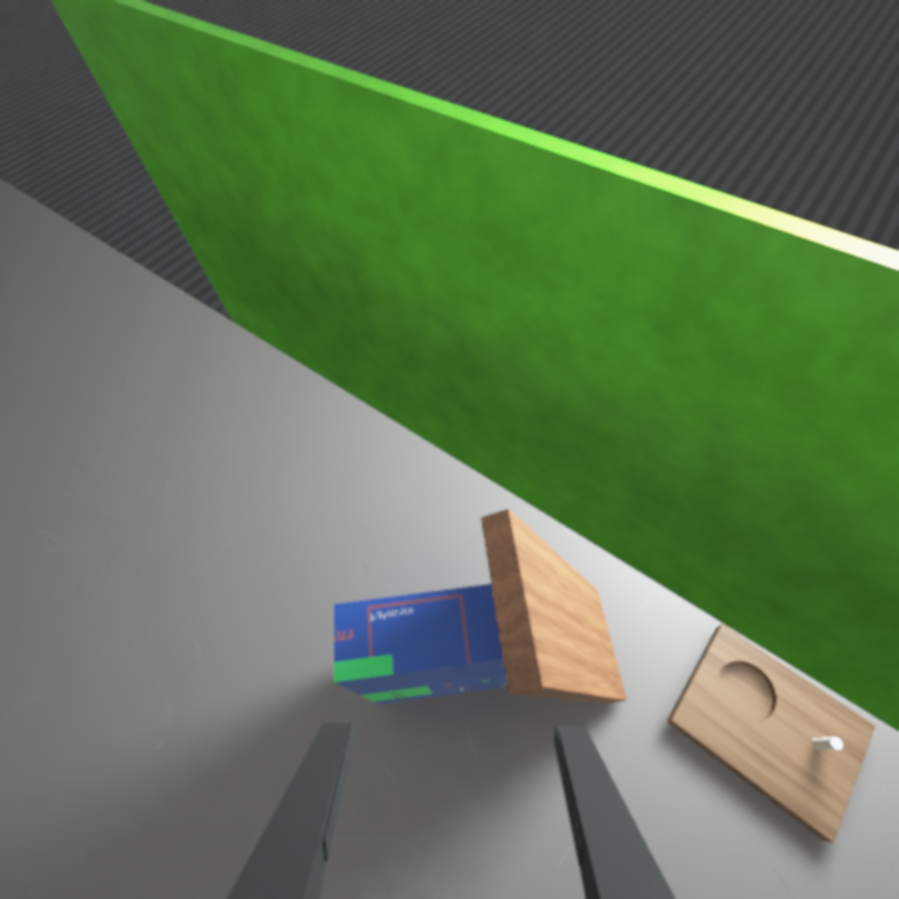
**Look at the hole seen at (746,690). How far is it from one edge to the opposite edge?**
Approx. 40 millimetres.

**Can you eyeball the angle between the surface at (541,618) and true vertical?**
Approx. 24 degrees.

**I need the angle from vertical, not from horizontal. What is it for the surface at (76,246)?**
Approx. 90 degrees.

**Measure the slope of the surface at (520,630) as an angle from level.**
Approx. 24 degrees.

